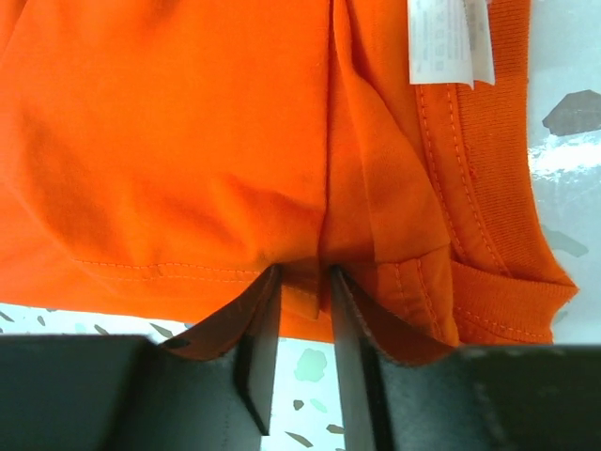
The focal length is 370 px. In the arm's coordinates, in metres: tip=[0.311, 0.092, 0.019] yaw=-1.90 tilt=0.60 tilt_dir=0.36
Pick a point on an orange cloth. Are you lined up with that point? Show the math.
Orange cloth: pixel (194, 145)
Where the gripper would land if lowered vertically: (305, 274)
Gap right in the picture ≈ -0.046 m
Gap up in the picture ≈ 0.049 m
Picture right, in the arm's axes = (cos(yaw), sin(yaw)) = (cos(-1.90), sin(-1.90)) = (-0.323, -0.946)
Picture up, in the arm's axes = (-sin(yaw), cos(yaw)) = (0.946, -0.323)
Move = gap right × picture right + gap up × picture up = -0.046 × (-0.323, -0.946) + 0.049 × (0.946, -0.323) = (0.061, 0.028) m
Goal = tip + move = (0.311, 0.092) + (0.061, 0.028) = (0.372, 0.120) m
Length of the move = √(0.061² + 0.028²) = 0.067 m
Lined up (within 0.02 m)? 0.067 ≥ 0.02, so no
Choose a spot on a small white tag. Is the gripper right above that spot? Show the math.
Small white tag: pixel (449, 32)
Where the gripper would land if lowered vertically: (305, 274)
Gap right in the picture ≈ 0.043 m
Gap up in the picture ≈ 0.085 m
Picture right, in the arm's axes = (cos(yaw), sin(yaw)) = (cos(-1.90), sin(-1.90)) = (-0.323, -0.946)
Picture up, in the arm's axes = (-sin(yaw), cos(yaw)) = (0.946, -0.323)
Move = gap right × picture right + gap up × picture up = 0.043 × (-0.323, -0.946) + 0.085 × (0.946, -0.323) = (0.067, -0.068) m
Goal = tip + move = (0.311, 0.092) + (0.067, -0.068) = (0.378, 0.024) m
Length of the move = √(0.067² + (-0.068)²) = 0.095 m
Lined up (within 0.02 m)? 0.095 ≥ 0.02, so no
